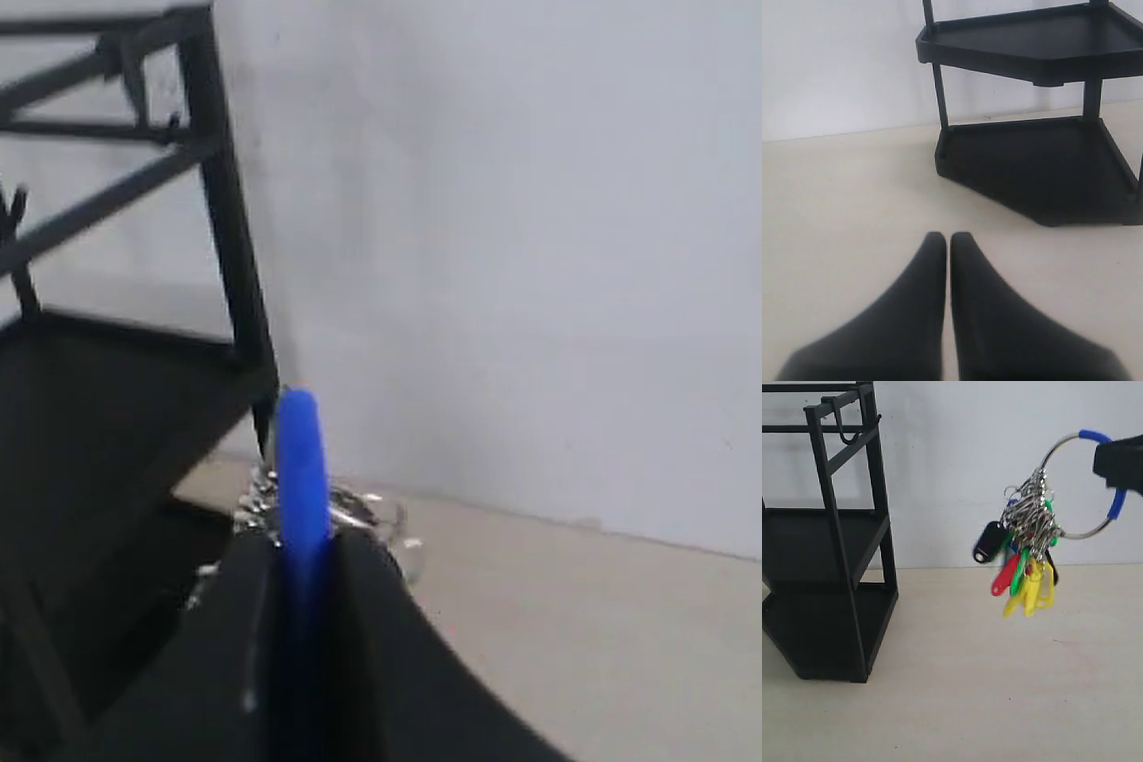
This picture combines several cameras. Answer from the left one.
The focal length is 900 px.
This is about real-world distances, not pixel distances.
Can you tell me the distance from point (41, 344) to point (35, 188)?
151 mm

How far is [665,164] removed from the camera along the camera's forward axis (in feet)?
1.668

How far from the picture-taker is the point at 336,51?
0.548m

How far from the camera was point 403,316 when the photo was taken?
0.638 metres

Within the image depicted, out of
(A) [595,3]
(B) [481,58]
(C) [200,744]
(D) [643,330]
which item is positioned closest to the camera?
(C) [200,744]

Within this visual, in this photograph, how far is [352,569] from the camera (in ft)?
0.339

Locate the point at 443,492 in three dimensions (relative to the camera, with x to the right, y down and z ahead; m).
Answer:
(0.048, 0.087, 0.715)

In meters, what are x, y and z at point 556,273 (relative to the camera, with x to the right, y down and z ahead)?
(0.109, -0.067, 0.572)

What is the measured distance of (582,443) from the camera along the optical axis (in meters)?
0.636

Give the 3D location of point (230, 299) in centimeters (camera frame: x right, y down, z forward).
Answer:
(-9.2, -4.9, 54.5)

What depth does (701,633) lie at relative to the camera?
59.3 cm

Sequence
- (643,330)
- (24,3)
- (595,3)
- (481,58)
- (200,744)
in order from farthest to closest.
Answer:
(24,3) → (643,330) → (481,58) → (595,3) → (200,744)

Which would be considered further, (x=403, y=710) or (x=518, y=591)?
(x=518, y=591)

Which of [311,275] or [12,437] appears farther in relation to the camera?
[311,275]

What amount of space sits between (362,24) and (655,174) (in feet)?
0.622

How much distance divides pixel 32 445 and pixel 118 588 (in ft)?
0.562

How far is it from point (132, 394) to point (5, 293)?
32.6 centimetres

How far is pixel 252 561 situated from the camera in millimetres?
103

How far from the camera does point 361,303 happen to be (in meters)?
0.647

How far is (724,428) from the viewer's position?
585 mm

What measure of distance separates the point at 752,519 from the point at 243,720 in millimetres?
600

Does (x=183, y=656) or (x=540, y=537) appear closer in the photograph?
(x=183, y=656)

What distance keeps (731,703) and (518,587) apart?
14.8 cm
